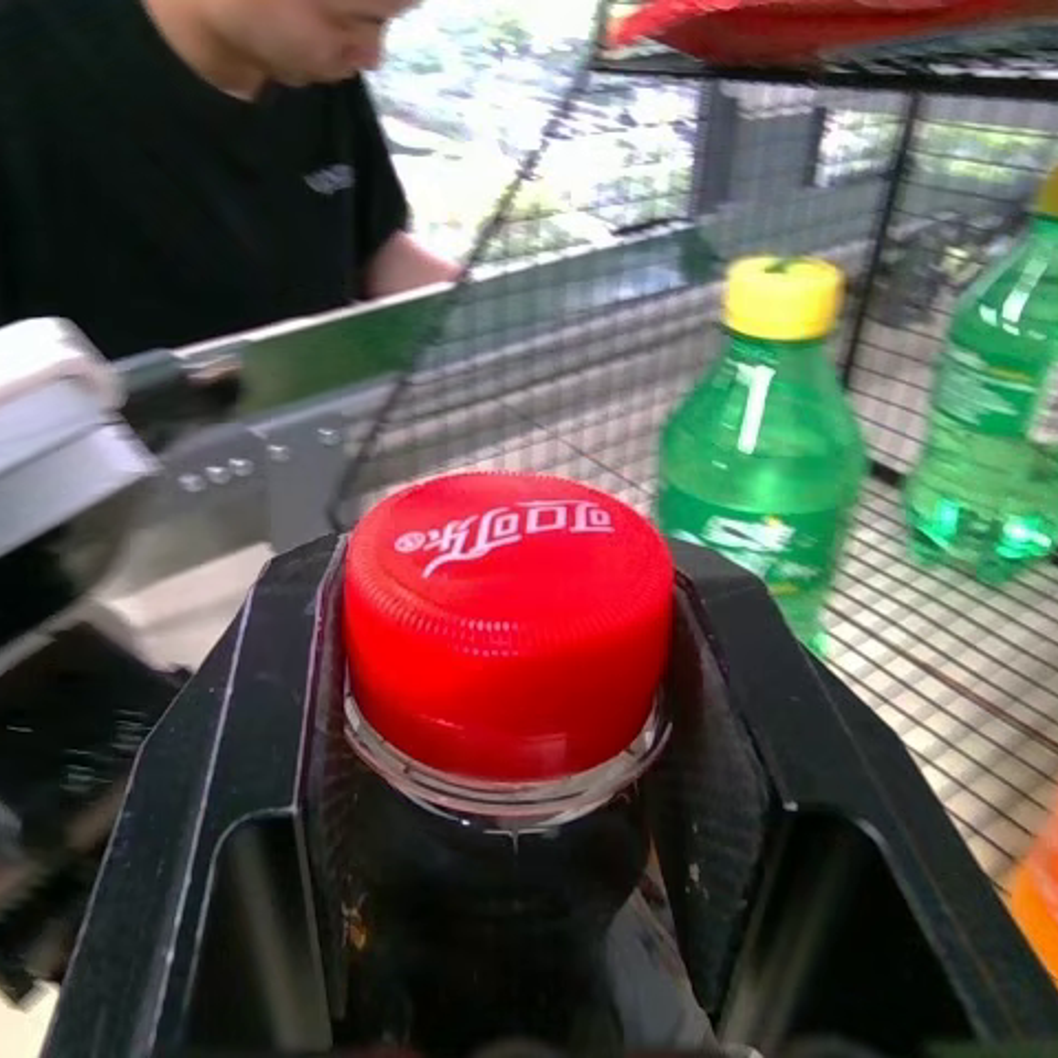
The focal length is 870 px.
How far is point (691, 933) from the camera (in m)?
0.072
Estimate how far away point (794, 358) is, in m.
0.236
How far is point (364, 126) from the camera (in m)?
0.838
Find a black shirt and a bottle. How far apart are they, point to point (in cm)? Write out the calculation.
Black shirt: pixel (31, 164), depth ≈ 60.3 cm
Bottle: pixel (761, 441), depth ≈ 24.1 cm
Difference in the image plane ≈ 42.6 cm
Depth difference = 60.3 - 24.1 = 36.2 cm
Straight-line distance = sqrt(difference in the image plane^2 + depth difference^2) = sqrt(42.6^2 + 36.2^2) = 55.9 cm
